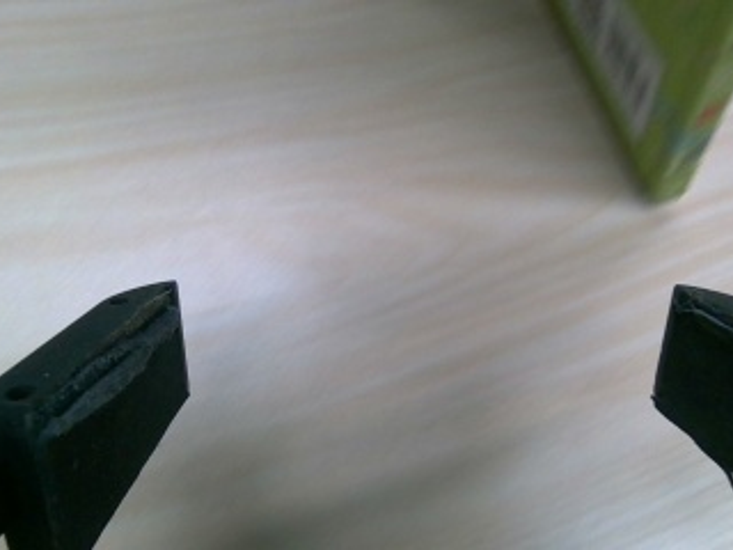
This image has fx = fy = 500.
Give me the depth of the spot at (550,106). Use metres. Reply in plain English.
Answer:
Estimated at 0.184 m.
Work out how far the spot at (317,399) is from the camera's viewpoint. Use metres. Reply in plain English.
Answer:
Depth: 0.125 m.
If you measured from the camera, would the spot at (207,493) or the spot at (312,113) be closer? Reply in plain English.
Answer:
Going with the spot at (207,493).
